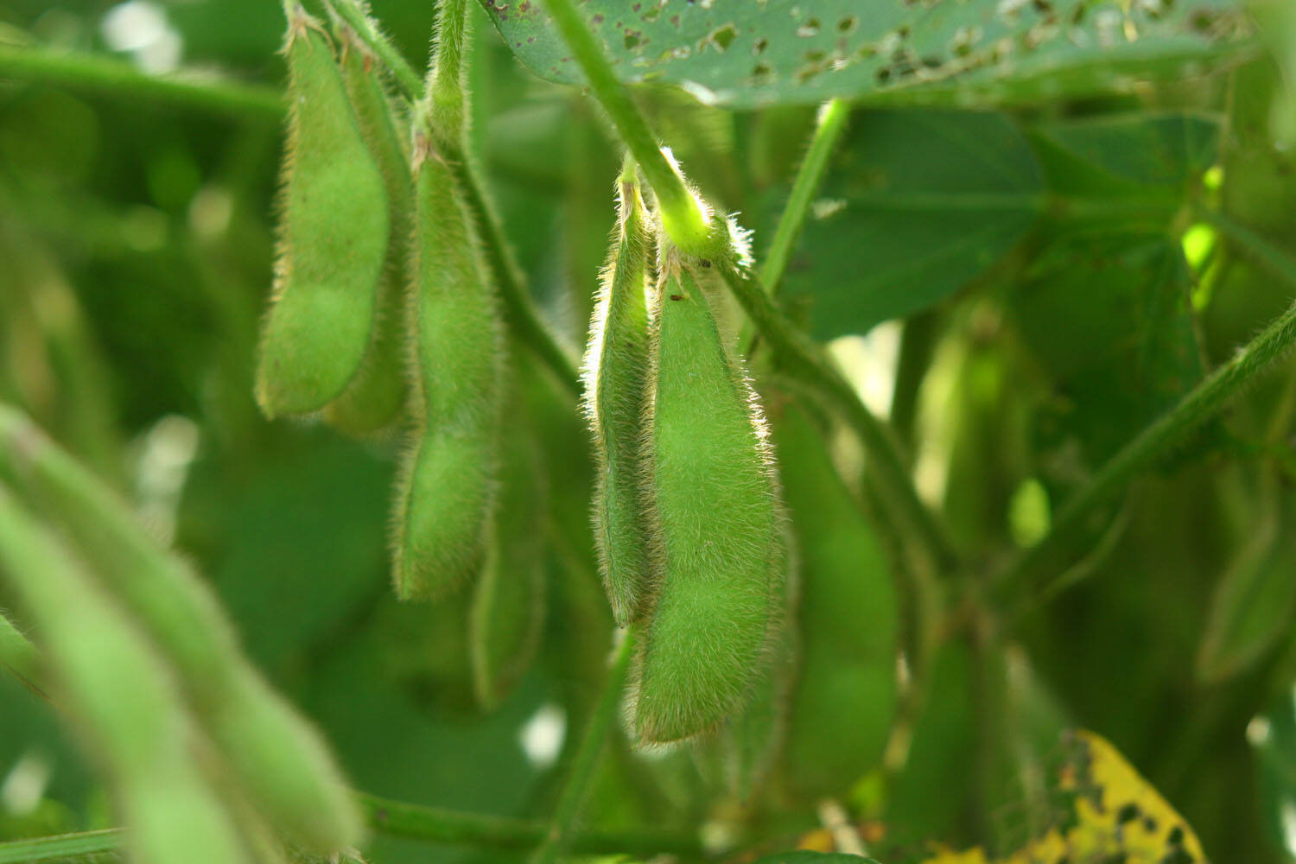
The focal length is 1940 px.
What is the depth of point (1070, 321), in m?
0.250
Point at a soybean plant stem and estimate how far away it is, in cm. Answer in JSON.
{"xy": [854, 414], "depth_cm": 21.9}
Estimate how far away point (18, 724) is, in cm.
26.4
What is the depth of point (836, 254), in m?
0.243
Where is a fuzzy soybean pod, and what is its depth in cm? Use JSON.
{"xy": [704, 524], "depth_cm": 18.8}
